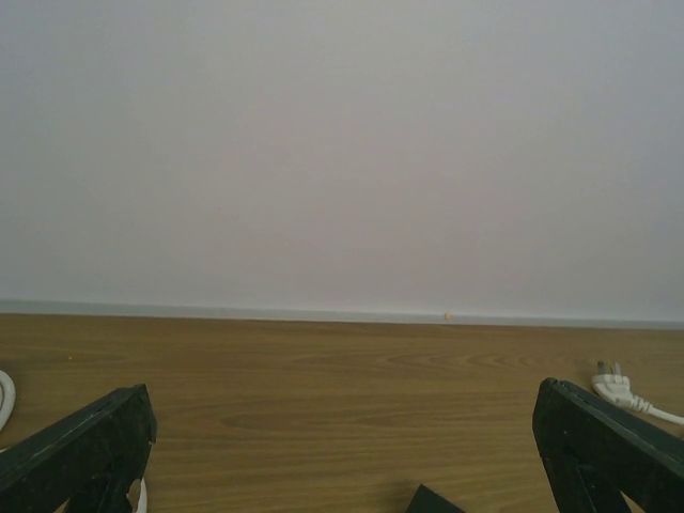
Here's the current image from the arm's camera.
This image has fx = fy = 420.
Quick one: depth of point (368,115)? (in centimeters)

~37.9 centimeters

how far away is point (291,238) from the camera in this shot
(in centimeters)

~44.1 centimeters

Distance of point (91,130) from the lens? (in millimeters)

~347 millimeters

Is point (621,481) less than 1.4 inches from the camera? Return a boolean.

false

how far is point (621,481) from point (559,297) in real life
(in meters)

~0.558 meters

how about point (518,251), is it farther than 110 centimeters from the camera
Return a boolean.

false

